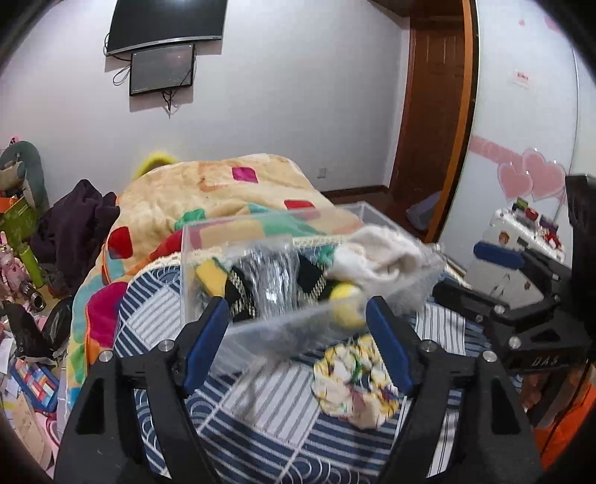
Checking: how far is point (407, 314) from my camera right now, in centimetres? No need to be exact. The camera is 25 centimetres from point (407, 314).
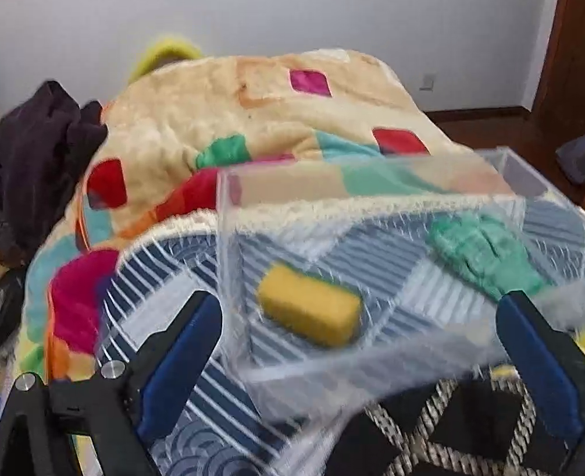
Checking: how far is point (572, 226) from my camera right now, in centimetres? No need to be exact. The camera is 21 centimetres from point (572, 226).
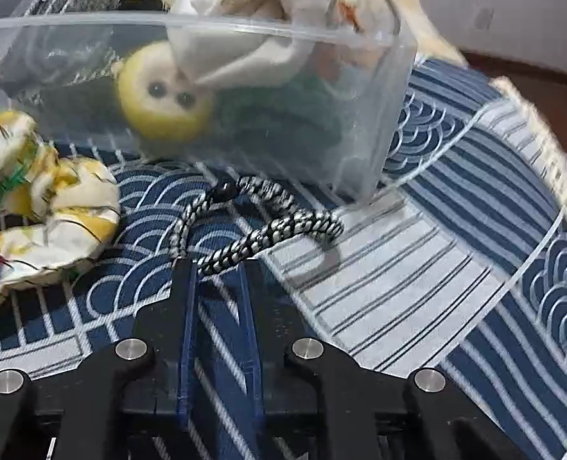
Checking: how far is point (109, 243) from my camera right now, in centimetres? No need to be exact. The camera is 15 centimetres from point (109, 243).
